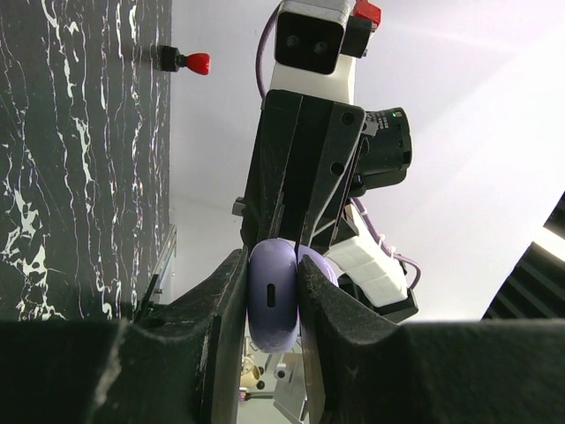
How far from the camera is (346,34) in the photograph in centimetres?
21.7

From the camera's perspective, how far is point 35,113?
0.229 meters

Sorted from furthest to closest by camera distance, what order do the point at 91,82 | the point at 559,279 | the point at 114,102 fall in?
the point at 559,279 → the point at 114,102 → the point at 91,82

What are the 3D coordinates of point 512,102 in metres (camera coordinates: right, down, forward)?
(0.523, -0.246, 0.756)

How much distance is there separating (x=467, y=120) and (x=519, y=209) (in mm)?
294

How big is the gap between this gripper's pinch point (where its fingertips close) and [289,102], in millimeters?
111

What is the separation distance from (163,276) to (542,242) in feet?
7.538

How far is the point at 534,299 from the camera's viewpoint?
2.136m

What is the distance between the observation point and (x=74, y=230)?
11.92 inches

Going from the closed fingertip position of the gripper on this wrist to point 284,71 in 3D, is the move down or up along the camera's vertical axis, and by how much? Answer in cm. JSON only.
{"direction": "up", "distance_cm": 11.7}

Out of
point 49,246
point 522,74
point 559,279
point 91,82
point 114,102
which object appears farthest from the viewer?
point 559,279

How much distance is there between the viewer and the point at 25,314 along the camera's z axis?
0.775ft

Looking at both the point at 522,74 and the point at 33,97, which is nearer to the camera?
the point at 33,97

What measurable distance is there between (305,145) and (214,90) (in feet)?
1.789

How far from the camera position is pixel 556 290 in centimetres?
199.3

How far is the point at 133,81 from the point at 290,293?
0.402m

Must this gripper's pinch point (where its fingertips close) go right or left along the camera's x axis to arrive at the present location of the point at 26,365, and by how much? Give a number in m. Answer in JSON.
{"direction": "left", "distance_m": 0.021}

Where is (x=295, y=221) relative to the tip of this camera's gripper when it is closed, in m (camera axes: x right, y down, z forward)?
(0.014, -0.014, 0.074)

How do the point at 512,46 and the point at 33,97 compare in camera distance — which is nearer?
the point at 33,97

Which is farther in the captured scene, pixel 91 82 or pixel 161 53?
pixel 161 53

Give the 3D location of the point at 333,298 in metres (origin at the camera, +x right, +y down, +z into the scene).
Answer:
(0.015, 0.022, 0.092)

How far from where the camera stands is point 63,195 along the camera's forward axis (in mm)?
277

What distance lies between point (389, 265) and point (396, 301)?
0.066 metres

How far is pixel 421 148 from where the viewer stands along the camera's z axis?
30.93 inches

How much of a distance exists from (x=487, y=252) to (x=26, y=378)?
1067 mm

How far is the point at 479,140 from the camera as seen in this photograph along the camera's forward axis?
0.785 meters

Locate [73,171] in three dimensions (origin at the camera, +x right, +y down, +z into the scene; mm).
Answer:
(-172, -36, 291)
